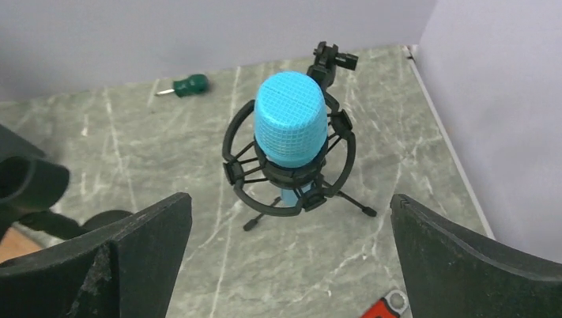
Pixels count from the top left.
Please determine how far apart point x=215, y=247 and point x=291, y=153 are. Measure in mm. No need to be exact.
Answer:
Close to 349 millimeters.
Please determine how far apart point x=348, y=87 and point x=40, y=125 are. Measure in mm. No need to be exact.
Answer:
Close to 539 millimeters.
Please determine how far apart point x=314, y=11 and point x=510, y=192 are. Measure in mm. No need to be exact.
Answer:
Close to 426 millimeters.
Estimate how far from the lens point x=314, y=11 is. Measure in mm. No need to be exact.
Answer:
Roughly 570 millimeters from the viewpoint.
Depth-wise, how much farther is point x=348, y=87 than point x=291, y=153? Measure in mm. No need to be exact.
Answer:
Point x=348, y=87 is 429 millimeters farther back.
